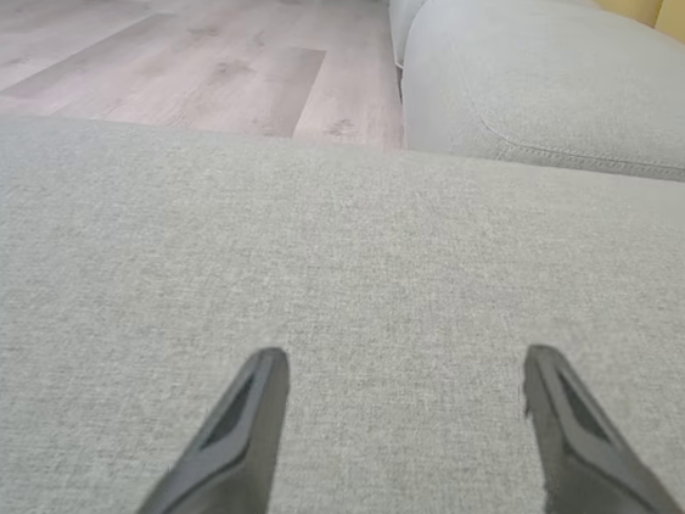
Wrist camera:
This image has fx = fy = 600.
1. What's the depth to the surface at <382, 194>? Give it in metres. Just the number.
0.328
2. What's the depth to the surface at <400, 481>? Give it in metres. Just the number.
0.166
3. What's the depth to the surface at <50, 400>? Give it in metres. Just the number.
0.188
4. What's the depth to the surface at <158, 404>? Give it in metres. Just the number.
0.187
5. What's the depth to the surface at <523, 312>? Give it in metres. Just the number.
0.236
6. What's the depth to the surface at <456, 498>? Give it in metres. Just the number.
0.162
